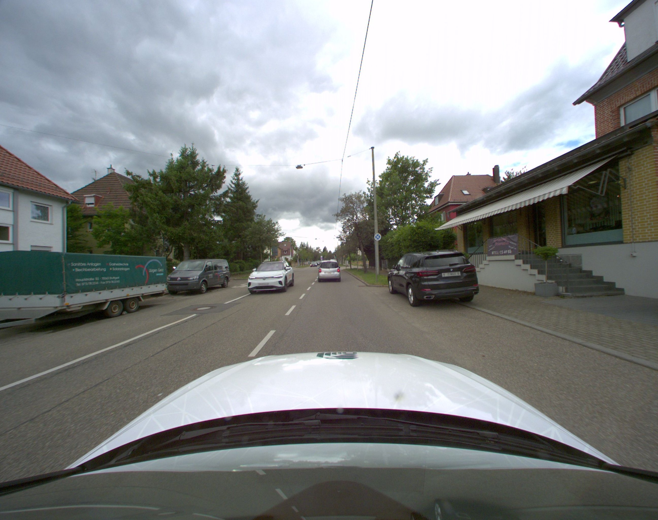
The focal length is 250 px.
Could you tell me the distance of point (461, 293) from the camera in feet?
23.3

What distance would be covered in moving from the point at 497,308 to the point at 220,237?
2293cm

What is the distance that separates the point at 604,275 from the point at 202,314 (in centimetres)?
1274

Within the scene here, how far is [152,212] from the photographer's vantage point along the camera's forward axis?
67.5ft

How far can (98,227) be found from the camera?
2109 centimetres

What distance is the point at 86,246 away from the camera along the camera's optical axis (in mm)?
24956

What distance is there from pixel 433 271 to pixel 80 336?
30.8 feet

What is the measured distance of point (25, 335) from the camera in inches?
256

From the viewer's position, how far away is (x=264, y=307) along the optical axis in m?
8.55

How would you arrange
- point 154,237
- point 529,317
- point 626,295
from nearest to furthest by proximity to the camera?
point 529,317, point 626,295, point 154,237

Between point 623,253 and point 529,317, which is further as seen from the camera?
point 623,253

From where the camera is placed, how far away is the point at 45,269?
6482mm

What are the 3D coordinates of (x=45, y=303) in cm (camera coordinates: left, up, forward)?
(750, -115, 641)

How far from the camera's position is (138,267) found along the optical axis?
9.05m

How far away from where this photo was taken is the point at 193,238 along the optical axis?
23.2m

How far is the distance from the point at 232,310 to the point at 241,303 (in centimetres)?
152

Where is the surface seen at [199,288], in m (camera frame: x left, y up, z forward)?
(7.34, -1.62, 13.47)

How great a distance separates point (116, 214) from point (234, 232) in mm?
14681

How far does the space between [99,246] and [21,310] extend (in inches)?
823

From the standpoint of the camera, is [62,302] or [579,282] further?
[579,282]

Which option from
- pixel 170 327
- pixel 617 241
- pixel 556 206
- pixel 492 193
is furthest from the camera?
pixel 492 193

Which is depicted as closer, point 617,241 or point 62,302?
point 62,302

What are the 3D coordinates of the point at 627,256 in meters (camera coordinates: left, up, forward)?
(-8.52, 0.05, 7.13)
